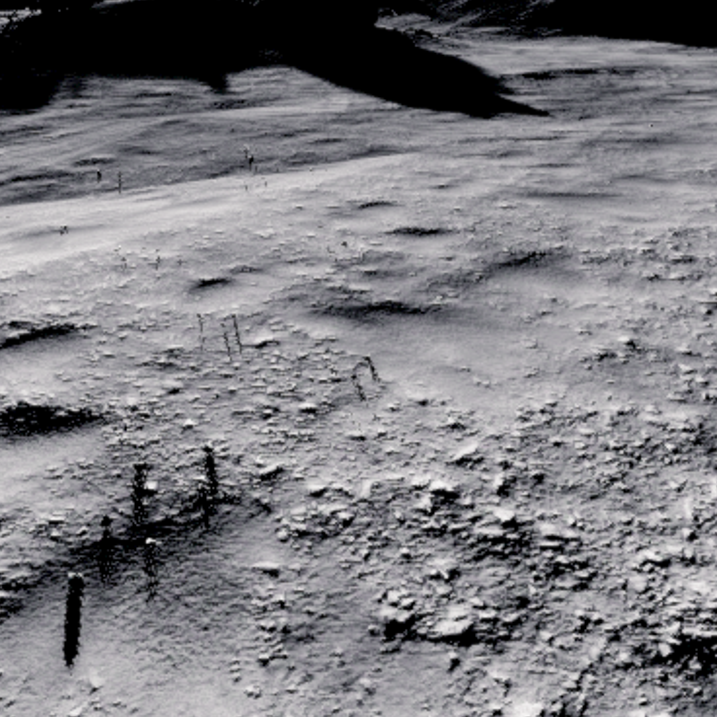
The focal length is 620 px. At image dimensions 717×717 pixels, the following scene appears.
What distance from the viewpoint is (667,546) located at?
2636mm

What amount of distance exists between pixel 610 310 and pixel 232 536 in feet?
11.0

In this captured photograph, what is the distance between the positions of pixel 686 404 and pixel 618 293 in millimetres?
1561

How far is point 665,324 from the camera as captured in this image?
4.48 metres

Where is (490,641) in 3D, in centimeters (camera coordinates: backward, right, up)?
(-218, 43, -94)

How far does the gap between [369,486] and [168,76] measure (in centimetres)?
2057

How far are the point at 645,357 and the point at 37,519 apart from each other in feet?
11.6

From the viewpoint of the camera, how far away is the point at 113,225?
21.5 feet

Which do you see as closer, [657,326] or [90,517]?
[90,517]

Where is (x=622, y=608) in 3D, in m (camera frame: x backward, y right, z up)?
(-2.34, 0.93, -0.88)

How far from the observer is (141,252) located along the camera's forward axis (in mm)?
5441

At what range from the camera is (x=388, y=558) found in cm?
247

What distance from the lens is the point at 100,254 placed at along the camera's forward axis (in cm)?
535

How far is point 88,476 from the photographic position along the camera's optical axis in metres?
2.79

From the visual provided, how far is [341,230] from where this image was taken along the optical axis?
6.16 metres

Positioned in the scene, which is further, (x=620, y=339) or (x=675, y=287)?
(x=675, y=287)

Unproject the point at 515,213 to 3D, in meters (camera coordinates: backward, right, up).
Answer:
(-6.89, 1.71, 1.62)

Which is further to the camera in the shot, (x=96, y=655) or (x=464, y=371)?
(x=464, y=371)

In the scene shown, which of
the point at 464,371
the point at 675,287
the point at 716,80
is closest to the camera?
the point at 464,371

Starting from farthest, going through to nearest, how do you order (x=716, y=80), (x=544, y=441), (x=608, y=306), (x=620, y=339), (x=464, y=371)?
(x=716, y=80), (x=608, y=306), (x=620, y=339), (x=464, y=371), (x=544, y=441)

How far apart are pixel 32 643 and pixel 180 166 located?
9.74 m

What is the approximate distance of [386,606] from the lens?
7.44 feet

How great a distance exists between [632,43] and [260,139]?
4777 cm
